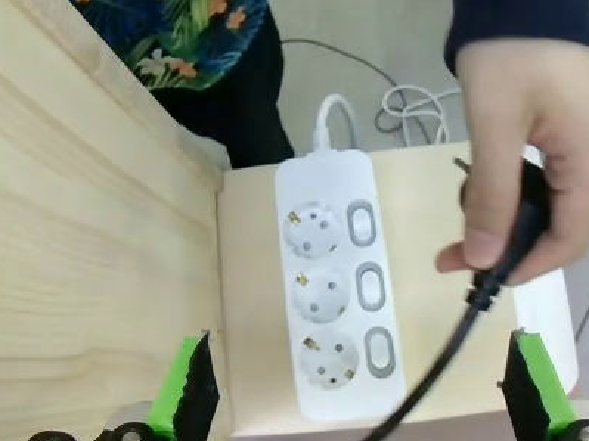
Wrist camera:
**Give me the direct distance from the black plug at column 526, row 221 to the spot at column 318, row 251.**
About 168 mm.

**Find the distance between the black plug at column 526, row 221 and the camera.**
198 mm, roughly.

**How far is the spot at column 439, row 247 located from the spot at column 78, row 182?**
Around 256 mm.

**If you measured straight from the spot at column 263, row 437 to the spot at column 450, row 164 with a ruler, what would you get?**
I'd say 262 mm.

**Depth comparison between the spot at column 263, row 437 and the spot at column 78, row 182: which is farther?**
The more distant is the spot at column 263, row 437.

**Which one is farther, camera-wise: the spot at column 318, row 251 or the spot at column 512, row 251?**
The spot at column 318, row 251, it's more distant.

